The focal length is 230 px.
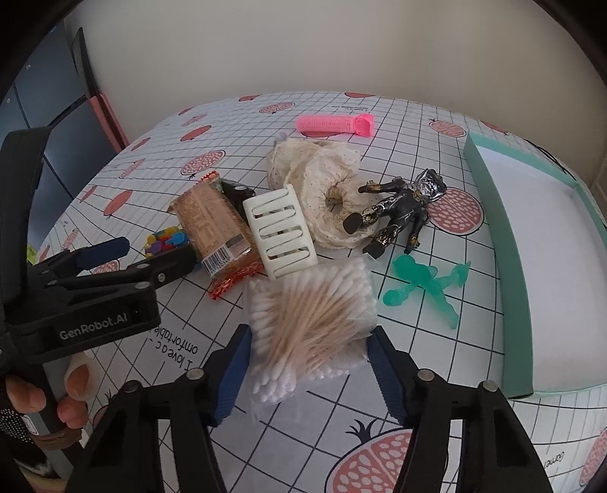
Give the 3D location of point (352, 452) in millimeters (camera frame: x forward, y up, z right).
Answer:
(94, -99, 24)

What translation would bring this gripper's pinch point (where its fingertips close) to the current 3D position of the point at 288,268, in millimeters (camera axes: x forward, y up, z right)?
(4, 36, -12)

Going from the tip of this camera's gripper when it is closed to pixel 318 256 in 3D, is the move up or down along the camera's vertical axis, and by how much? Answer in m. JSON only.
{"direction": "up", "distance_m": 0.044}

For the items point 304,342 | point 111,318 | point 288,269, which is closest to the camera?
point 111,318

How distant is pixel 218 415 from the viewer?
63mm

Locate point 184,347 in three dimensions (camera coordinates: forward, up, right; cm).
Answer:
(14.1, -5.6, -8.6)

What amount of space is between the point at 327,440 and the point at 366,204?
15.5cm

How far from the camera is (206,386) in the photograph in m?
0.070

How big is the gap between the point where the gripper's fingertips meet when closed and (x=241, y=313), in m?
0.050

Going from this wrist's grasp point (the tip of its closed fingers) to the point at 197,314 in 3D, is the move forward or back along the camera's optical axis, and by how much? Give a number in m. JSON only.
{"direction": "forward", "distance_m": 0.025}

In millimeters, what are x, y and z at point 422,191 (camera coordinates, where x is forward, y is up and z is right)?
(157, 58, 88)

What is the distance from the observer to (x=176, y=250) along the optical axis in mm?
134

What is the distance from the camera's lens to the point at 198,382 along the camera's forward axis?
6.9cm

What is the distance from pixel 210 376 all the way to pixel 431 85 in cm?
58.8

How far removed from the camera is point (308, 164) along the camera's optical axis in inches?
5.92

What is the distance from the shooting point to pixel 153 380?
5.01 inches

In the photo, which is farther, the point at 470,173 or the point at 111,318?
the point at 470,173

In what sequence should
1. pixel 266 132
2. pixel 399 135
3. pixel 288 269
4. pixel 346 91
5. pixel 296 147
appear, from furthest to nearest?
1. pixel 346 91
2. pixel 266 132
3. pixel 399 135
4. pixel 296 147
5. pixel 288 269

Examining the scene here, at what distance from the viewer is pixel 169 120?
575mm

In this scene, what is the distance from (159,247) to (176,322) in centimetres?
5.8

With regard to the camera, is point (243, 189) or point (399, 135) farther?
point (399, 135)

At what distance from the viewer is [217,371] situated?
0.256ft

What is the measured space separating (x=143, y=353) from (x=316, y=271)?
14.9 centimetres

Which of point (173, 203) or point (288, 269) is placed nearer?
point (288, 269)

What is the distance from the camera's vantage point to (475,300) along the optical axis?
0.130m

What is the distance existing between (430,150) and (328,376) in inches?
10.87

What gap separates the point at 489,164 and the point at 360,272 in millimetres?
258
